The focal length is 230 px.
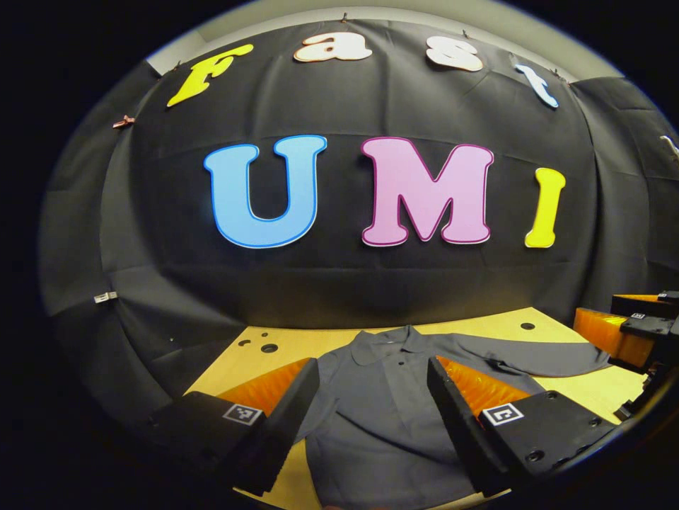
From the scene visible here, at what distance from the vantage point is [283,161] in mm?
518

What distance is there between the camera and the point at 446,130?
0.449 m

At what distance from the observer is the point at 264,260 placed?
0.609m

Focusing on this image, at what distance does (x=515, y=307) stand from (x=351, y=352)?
59.0 cm

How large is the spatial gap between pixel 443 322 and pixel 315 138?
71.8 centimetres

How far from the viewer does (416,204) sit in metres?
0.512

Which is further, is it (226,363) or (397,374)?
(226,363)

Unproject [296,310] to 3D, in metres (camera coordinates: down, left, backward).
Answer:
(0.194, 0.140, -0.679)

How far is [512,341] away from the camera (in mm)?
437

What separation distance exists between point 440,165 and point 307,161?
1.078ft

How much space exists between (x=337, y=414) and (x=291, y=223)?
1.647ft

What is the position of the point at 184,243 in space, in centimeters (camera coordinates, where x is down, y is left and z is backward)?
(-4.5, 50.0, -60.2)

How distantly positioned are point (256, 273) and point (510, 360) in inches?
28.75

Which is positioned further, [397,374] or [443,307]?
[443,307]

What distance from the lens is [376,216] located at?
537 millimetres

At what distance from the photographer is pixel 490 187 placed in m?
0.475

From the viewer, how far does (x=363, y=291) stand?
62.9cm

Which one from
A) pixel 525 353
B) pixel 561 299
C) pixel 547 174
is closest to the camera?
pixel 525 353

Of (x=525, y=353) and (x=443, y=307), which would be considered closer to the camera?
(x=525, y=353)

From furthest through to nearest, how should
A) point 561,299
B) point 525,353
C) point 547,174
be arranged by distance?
1. point 561,299
2. point 547,174
3. point 525,353

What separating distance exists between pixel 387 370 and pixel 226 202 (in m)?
0.637

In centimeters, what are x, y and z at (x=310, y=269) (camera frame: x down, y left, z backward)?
(4.4, 8.1, -61.2)

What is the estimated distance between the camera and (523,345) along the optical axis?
403 millimetres
